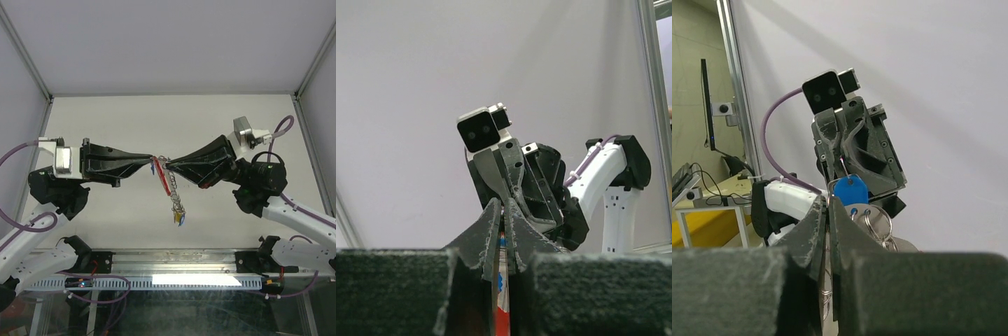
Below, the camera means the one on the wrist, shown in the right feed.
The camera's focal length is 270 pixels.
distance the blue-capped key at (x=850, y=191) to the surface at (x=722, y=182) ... 2689 millimetres
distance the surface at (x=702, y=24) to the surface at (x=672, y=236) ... 2764 millimetres
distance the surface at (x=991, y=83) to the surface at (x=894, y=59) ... 236 millimetres
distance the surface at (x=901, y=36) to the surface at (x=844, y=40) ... 139 millimetres
